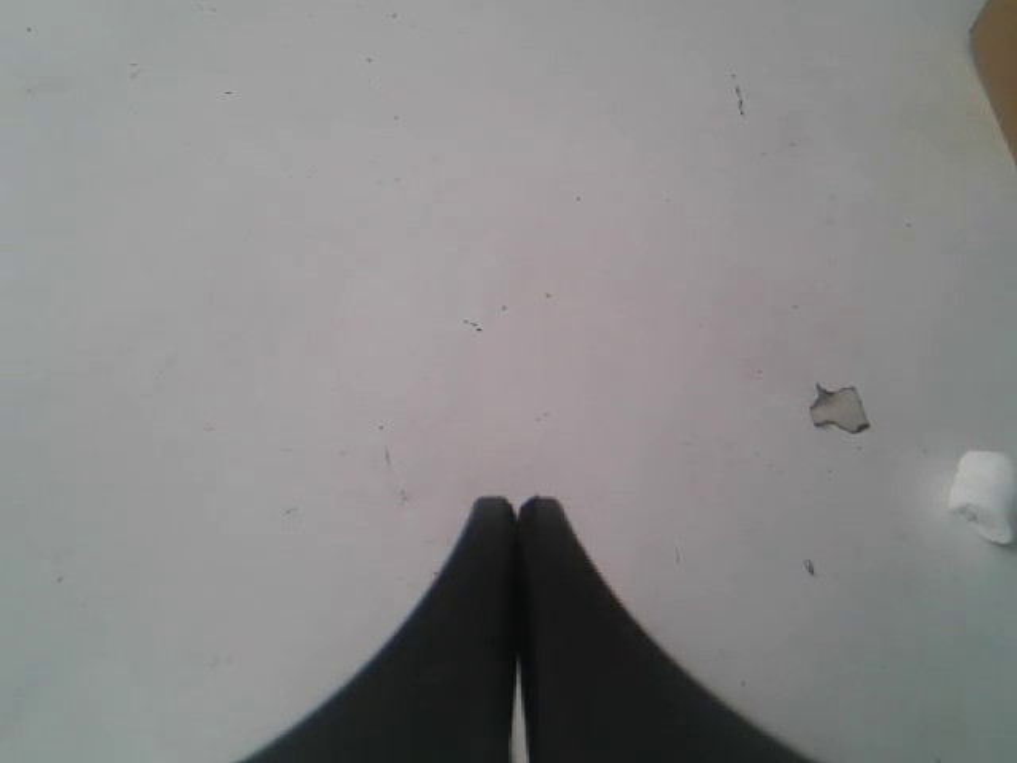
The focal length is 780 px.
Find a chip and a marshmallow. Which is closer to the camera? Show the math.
Chip: at (841, 407), depth ≈ 29.5 cm
Marshmallow: at (986, 495), depth ≈ 25.2 cm
Comparison: 25.2 < 29.5
Closer to the camera: marshmallow
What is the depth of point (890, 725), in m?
0.222
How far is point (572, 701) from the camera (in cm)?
6.8
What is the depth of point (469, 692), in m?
0.069
